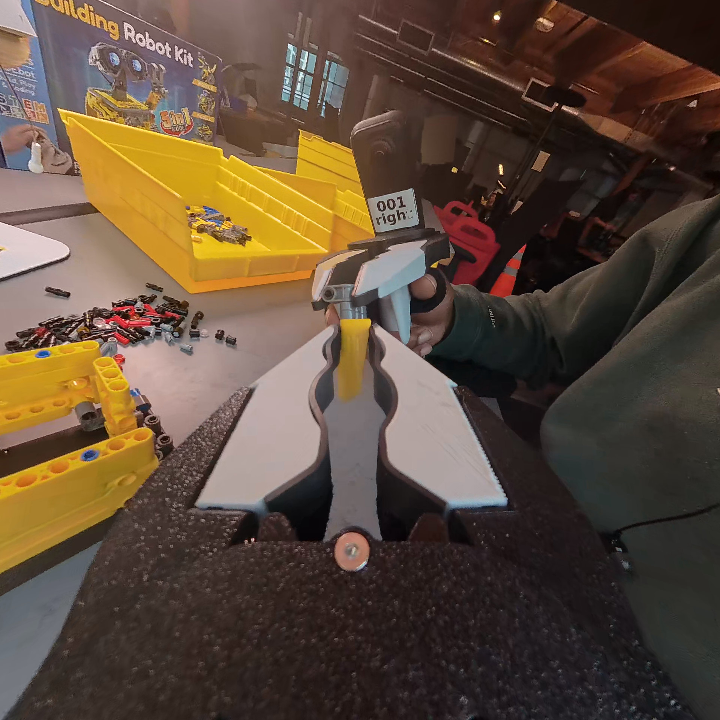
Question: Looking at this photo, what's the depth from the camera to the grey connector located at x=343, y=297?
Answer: The grey connector located at x=343, y=297 sits 140 mm from the camera.

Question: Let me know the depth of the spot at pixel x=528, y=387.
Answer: The scene depth at the spot at pixel x=528, y=387 is 420 mm.

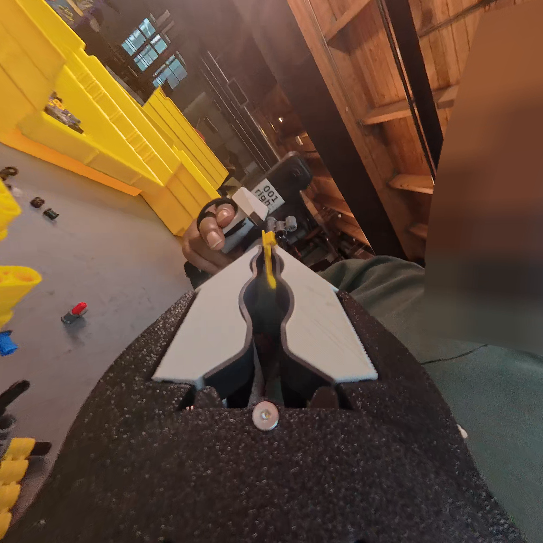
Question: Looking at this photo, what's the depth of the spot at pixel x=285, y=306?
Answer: The spot at pixel x=285, y=306 sits 101 mm from the camera.

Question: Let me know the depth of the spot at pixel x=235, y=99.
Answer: The scene depth at the spot at pixel x=235, y=99 is 4597 mm.

